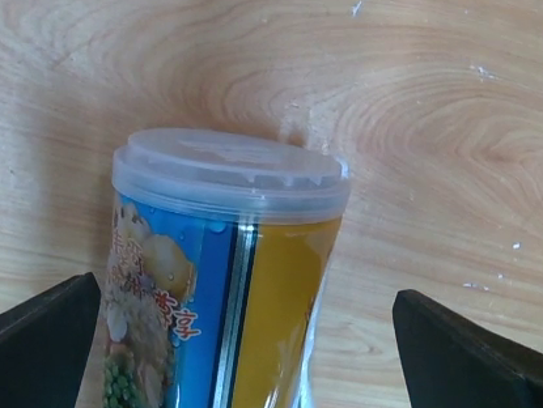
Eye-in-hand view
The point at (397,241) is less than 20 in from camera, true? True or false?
true

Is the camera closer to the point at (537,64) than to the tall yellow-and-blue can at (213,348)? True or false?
false

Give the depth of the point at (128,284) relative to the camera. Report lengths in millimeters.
133 mm

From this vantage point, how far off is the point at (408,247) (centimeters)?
20.7 cm

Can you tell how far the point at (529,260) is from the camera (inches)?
8.8 in

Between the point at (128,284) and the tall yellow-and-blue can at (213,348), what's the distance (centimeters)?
2.9 cm

